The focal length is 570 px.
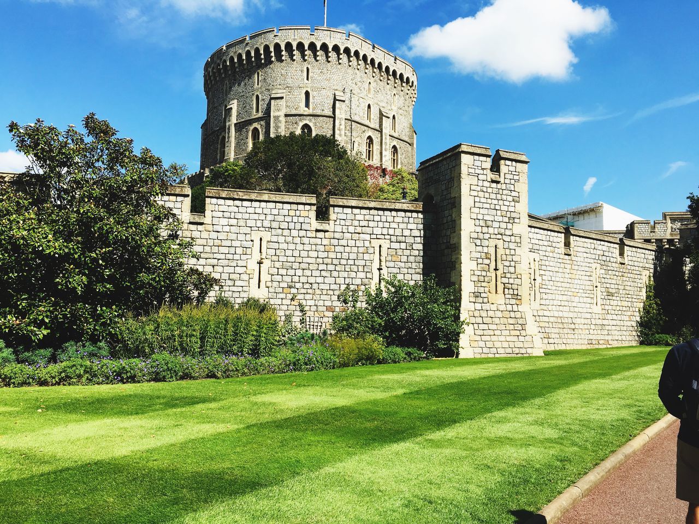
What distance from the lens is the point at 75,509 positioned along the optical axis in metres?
4.55

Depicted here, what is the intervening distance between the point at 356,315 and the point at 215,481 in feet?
39.2

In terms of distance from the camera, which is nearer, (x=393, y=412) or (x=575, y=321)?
(x=393, y=412)

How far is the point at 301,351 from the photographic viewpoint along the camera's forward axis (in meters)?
14.5

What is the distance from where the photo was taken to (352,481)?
520 centimetres

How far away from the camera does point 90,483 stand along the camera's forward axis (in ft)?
16.9

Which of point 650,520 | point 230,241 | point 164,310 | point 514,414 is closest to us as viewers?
point 650,520

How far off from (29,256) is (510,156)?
47.2ft

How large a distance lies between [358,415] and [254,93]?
185ft

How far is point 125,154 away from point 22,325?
4.93 m

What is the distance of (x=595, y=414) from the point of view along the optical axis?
8.05 m

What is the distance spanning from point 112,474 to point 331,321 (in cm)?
1254

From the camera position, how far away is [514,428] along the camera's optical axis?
7.22 meters

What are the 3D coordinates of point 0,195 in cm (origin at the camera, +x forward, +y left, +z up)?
(1348, 831, 159)

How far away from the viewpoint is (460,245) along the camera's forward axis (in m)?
17.8

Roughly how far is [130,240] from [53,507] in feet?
32.3

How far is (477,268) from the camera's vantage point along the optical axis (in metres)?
18.0

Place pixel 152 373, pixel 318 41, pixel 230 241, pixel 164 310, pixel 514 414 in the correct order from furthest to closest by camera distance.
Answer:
pixel 318 41 > pixel 230 241 > pixel 164 310 > pixel 152 373 > pixel 514 414

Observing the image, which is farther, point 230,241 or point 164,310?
point 230,241

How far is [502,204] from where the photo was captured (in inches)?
730

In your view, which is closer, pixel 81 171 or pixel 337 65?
pixel 81 171

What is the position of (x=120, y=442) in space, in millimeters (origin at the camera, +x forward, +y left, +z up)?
(6484, 2617, -2073)

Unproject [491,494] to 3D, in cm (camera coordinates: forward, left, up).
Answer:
(496, -125, -204)
